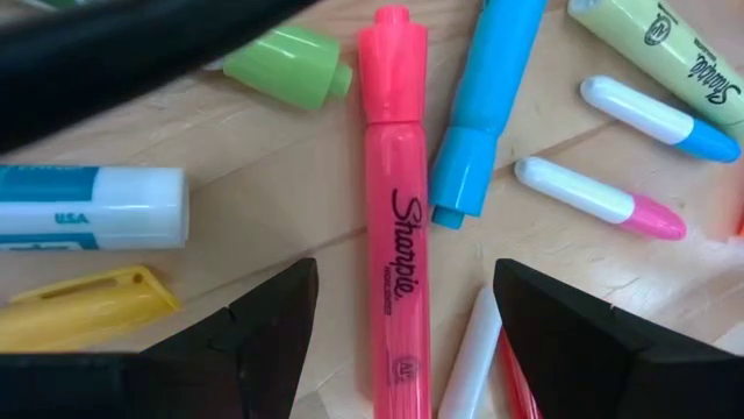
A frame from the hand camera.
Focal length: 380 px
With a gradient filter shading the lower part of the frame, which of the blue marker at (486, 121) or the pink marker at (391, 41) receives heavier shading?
the blue marker
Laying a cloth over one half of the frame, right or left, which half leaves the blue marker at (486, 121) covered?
right
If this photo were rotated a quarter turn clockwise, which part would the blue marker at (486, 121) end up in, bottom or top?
bottom
